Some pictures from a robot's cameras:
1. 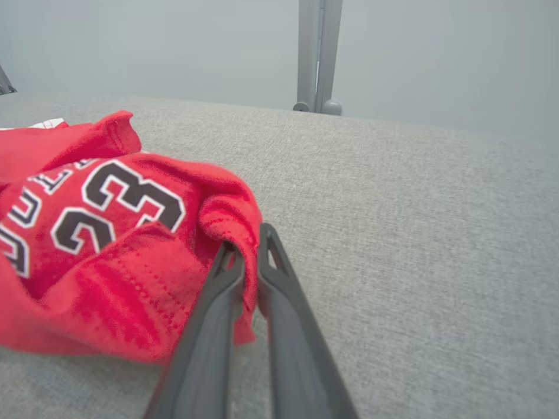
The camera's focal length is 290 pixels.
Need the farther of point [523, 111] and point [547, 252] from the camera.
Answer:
point [523, 111]
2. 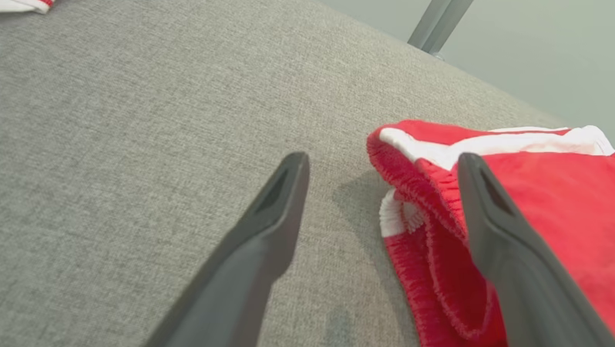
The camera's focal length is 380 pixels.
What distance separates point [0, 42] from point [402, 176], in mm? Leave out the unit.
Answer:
186
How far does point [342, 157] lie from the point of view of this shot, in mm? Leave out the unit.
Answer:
201
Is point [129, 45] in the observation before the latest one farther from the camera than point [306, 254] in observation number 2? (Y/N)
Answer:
Y
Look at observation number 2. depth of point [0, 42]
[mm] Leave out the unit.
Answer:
179
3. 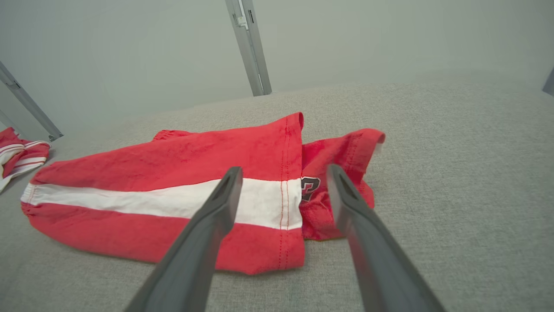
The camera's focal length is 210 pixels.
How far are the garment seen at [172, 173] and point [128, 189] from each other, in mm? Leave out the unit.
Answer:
52
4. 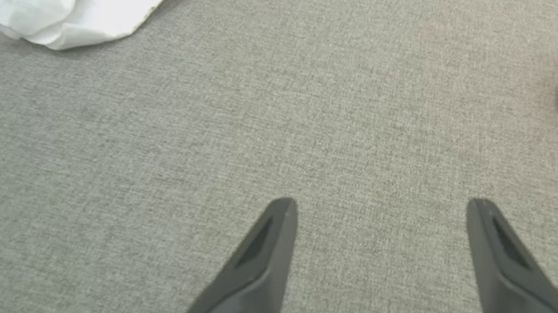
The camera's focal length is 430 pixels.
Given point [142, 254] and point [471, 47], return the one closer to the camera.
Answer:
point [142, 254]
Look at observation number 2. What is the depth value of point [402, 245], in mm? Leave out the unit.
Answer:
172
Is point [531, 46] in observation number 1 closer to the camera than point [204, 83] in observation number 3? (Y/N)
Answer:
Y
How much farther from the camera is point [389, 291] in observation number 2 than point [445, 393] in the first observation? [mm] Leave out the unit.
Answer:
40
